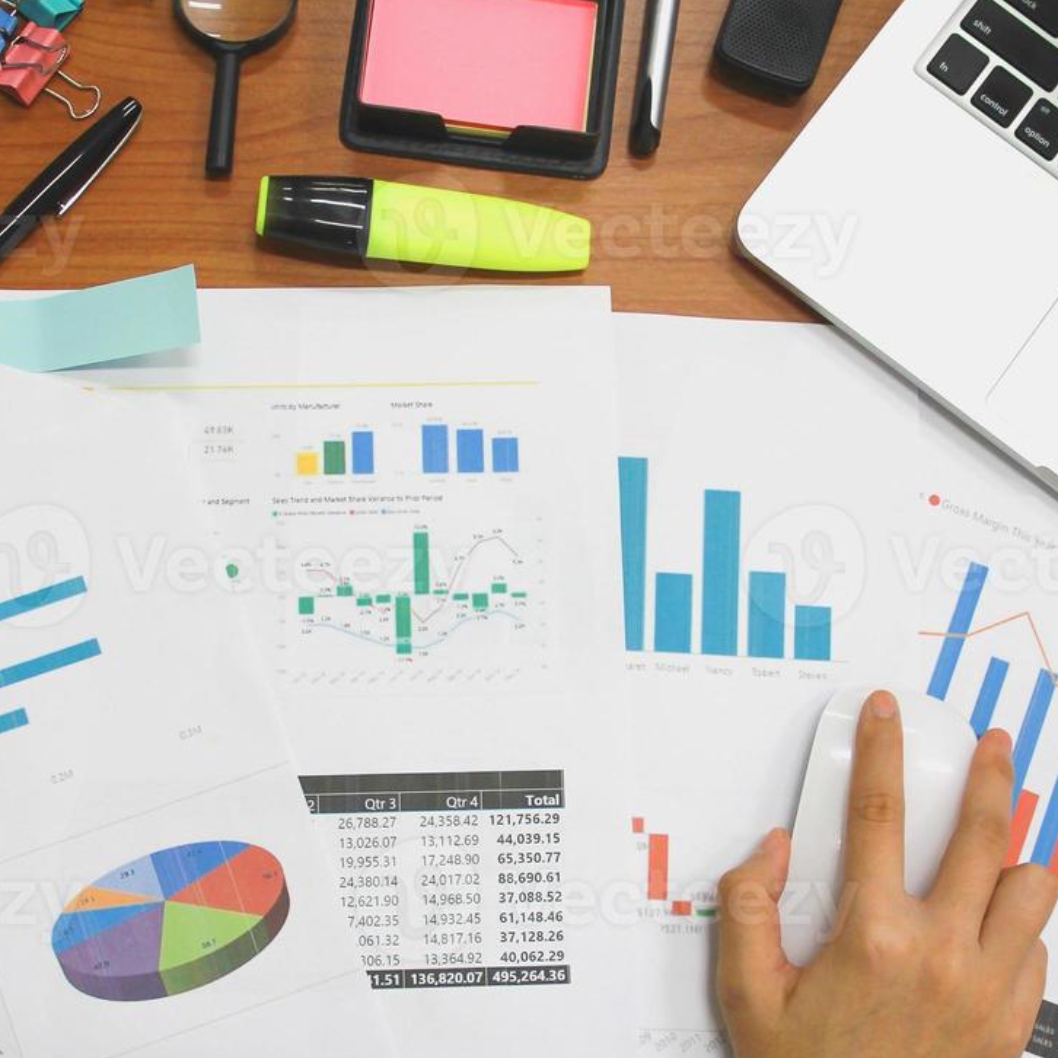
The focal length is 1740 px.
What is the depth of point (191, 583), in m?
0.602
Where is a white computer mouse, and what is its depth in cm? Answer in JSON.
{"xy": [831, 796], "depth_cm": 59.7}
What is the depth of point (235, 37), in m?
0.617
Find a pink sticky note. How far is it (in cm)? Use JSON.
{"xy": [480, 53], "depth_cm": 60.7}
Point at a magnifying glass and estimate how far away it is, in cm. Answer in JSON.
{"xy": [233, 15], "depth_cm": 62.0}
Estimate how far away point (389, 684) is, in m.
0.607
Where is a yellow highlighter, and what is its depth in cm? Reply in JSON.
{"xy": [420, 225], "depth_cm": 60.4}
